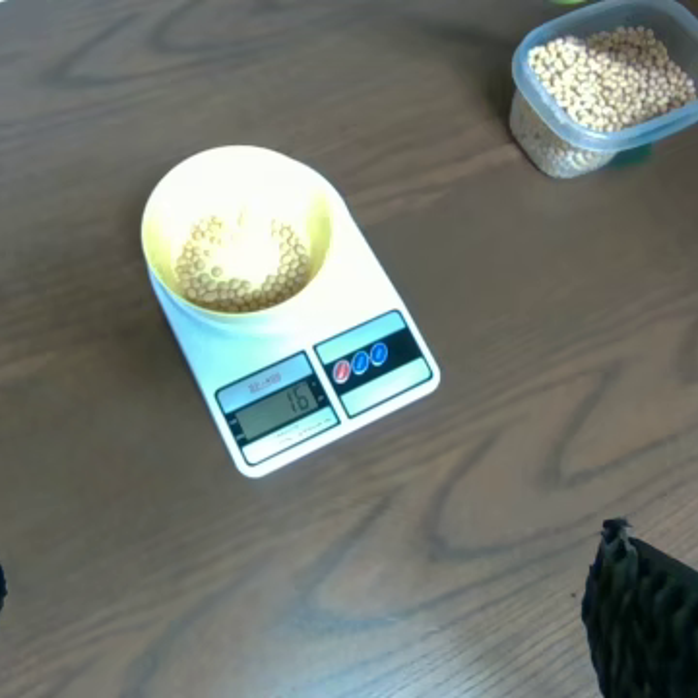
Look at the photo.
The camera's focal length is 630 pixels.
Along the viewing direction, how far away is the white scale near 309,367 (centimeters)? Somewhere near 42.4 centimeters.
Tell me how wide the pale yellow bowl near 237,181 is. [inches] Probably around 4.6 inches.
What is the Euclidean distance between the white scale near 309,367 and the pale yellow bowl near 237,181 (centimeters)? I'd say 13.4 centimeters.
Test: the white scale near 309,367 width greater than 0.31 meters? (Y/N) N
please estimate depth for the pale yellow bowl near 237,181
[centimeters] Somewhere near 42.3 centimeters.
